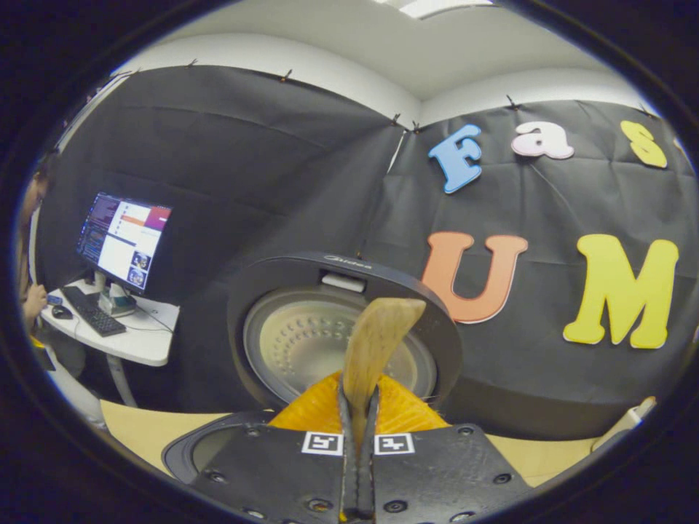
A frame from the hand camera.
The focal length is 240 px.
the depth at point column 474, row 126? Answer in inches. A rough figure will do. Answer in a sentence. The estimated depth of point column 474, row 126 from the camera is 30 inches.
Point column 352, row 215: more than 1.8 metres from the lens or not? no
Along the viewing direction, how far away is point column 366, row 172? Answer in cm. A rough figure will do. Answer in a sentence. In camera coordinates, point column 366, row 172 has a depth of 101 centimetres.
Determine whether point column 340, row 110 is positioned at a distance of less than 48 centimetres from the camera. no
